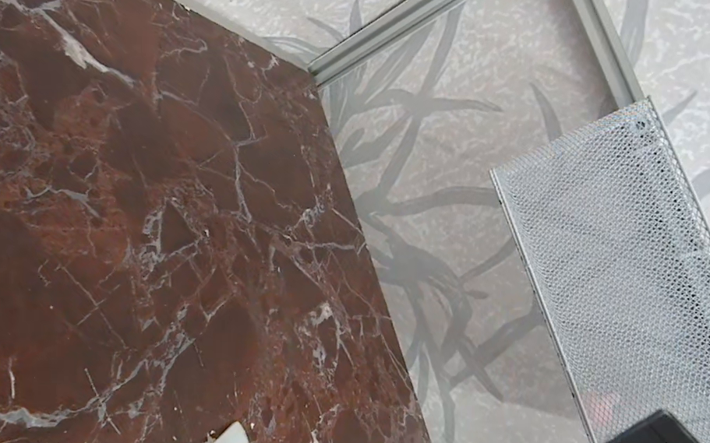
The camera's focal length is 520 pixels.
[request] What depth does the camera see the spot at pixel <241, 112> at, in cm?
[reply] 57.6
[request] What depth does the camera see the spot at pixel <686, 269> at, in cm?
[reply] 65.0
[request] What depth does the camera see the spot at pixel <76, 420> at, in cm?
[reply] 28.5
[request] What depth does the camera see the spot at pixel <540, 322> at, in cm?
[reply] 73.7
